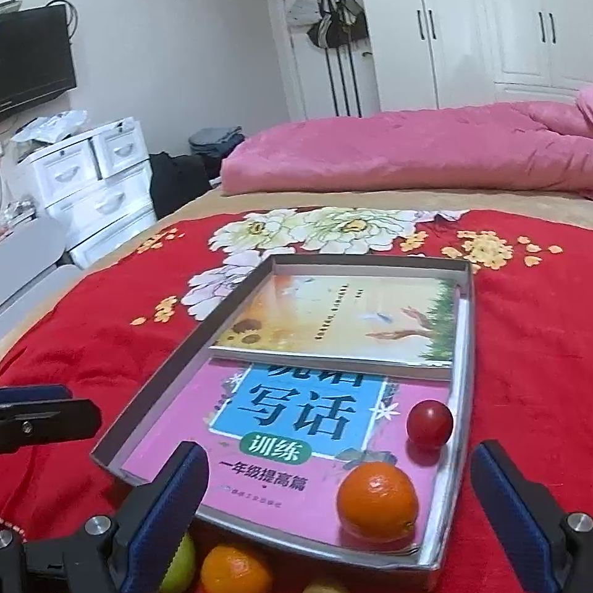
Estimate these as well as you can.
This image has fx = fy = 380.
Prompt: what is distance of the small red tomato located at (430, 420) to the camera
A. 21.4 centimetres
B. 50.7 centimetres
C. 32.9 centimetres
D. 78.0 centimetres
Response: A

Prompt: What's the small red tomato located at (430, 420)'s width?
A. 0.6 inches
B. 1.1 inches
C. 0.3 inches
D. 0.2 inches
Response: B

